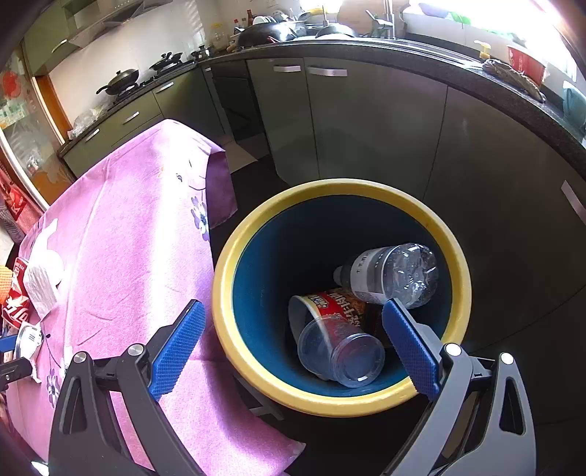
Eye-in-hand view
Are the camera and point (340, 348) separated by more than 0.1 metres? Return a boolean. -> true
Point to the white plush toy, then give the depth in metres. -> no white plush toy in view
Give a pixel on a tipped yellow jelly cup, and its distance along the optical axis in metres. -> tipped yellow jelly cup not found
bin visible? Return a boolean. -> true
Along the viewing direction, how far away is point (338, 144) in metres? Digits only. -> 0.596
